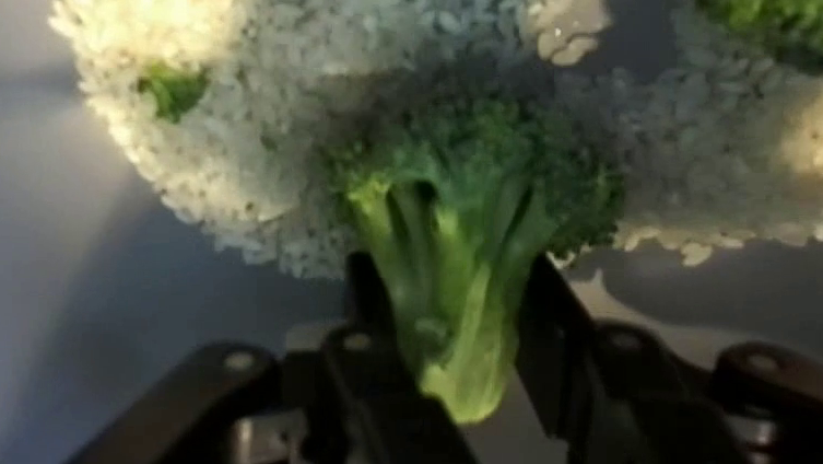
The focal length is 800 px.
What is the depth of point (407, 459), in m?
0.09
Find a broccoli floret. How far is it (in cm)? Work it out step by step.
Location: (167, 83)
Endpoints: (152, 64), (194, 106)
Apparent size = √((194 - 152)² + (106 - 64)²) = 59 px
True size ≈ 1.2 cm
Depth = focal length · true size / apparent size = 800 · 1.2 / 59 = 16.3 cm
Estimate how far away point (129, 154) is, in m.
0.17
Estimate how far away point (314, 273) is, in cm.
18.4
